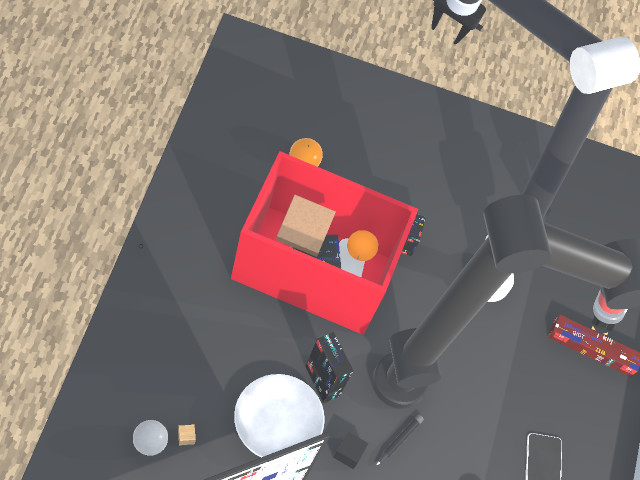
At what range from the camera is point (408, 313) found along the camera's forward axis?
242.6cm

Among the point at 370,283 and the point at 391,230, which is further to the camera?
the point at 391,230

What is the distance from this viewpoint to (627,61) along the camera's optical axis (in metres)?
1.825

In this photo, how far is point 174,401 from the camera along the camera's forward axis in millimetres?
2261

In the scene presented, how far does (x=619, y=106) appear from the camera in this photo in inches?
143.27

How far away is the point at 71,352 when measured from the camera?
299.9 cm

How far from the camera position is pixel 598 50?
181.9 centimetres

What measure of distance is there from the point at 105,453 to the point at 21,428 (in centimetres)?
77.9

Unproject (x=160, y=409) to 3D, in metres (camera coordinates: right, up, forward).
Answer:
(-0.312, -0.332, 2.249)

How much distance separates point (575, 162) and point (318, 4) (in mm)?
1268

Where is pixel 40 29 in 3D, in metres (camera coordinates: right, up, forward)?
(-0.833, 0.627, 3.424)

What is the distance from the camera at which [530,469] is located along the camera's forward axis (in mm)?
2306

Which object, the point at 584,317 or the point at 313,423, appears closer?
the point at 313,423

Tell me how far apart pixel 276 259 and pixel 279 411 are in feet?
1.000

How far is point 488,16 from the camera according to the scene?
12.193 ft

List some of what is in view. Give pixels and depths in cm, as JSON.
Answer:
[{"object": "ball", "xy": [150, 437], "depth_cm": 215.5}, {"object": "block", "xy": [350, 450], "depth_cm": 222.6}]

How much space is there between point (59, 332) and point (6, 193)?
1.444ft

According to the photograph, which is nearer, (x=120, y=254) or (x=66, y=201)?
(x=120, y=254)
